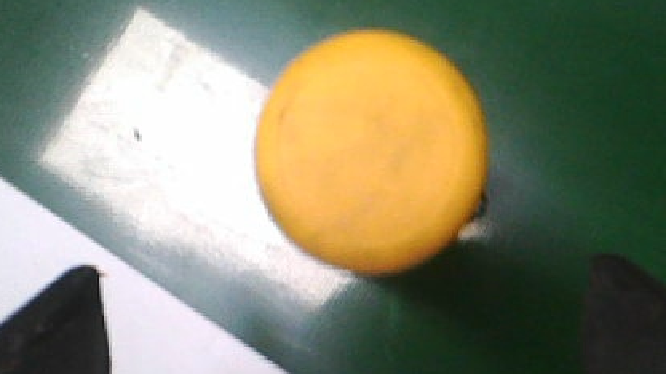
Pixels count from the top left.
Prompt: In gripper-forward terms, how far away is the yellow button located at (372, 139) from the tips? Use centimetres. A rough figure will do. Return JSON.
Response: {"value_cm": 1}

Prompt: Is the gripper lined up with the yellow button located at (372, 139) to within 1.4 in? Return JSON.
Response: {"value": true}

